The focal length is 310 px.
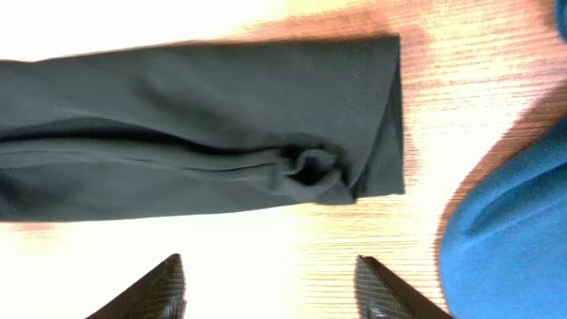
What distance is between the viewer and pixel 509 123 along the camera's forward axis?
7.42 inches

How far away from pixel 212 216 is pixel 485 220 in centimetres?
20.8

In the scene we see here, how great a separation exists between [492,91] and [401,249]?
135 millimetres

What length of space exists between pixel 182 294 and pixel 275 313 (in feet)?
0.840

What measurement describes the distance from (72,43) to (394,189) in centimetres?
25.1

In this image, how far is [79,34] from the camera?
20.5 centimetres

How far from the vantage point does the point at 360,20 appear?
17.4 cm

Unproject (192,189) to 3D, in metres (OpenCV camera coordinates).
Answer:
(-0.073, 0.025, 0.245)

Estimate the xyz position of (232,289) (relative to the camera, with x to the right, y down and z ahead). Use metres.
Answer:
(-0.052, 0.133, 0.310)

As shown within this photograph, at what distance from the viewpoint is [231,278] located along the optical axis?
0.302m

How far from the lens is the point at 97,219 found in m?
0.279

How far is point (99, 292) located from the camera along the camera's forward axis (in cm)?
35.7

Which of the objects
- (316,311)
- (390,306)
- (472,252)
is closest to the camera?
(390,306)

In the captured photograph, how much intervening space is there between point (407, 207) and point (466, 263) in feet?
0.209

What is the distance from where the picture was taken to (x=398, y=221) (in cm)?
23.7

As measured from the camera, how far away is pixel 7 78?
21.4 centimetres

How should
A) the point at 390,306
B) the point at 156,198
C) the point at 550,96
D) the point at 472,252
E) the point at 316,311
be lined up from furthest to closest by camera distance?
the point at 316,311
the point at 156,198
the point at 472,252
the point at 550,96
the point at 390,306

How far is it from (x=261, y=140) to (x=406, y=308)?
16.6 centimetres

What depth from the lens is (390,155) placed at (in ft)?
0.678

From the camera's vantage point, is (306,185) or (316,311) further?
(316,311)

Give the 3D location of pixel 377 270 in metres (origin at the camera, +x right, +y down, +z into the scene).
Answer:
(0.024, 0.029, 0.079)

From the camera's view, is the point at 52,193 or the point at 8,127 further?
the point at 52,193

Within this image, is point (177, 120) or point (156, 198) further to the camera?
point (156, 198)
